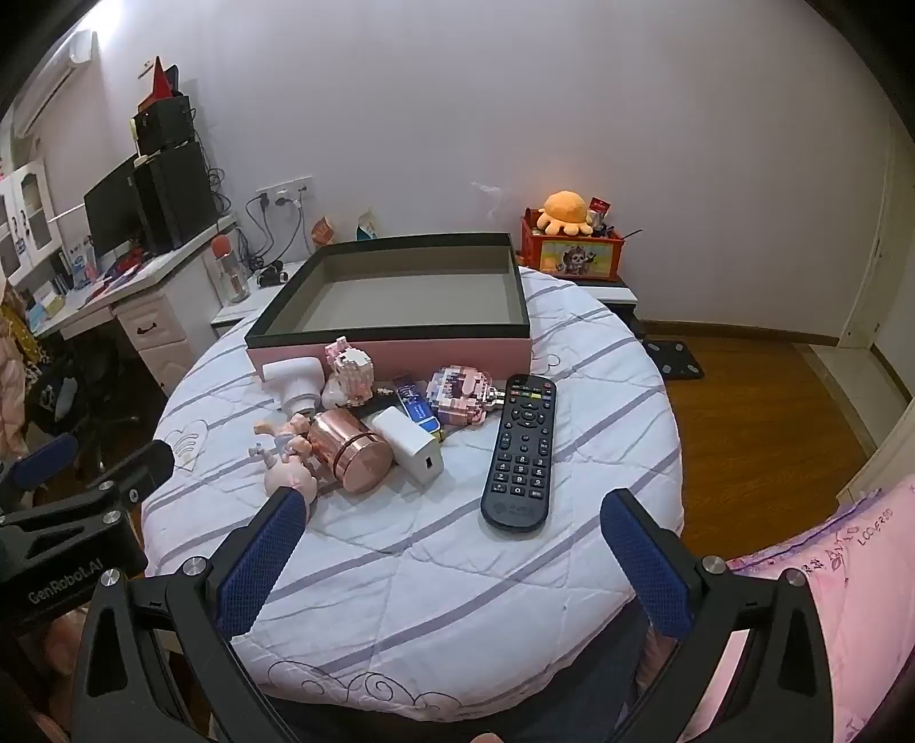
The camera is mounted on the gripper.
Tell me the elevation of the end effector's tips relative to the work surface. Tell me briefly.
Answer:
The drop is 0.105 m.
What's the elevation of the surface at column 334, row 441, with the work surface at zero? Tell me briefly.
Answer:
It's 0.033 m up.
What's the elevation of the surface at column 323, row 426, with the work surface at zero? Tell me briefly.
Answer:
It's 0.034 m up.
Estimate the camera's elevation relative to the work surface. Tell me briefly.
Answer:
It's 0.222 m up.
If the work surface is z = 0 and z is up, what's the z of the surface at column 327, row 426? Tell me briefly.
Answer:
Its height is 0.035 m.
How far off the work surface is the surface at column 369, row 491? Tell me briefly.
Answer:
Its height is 0.000 m.
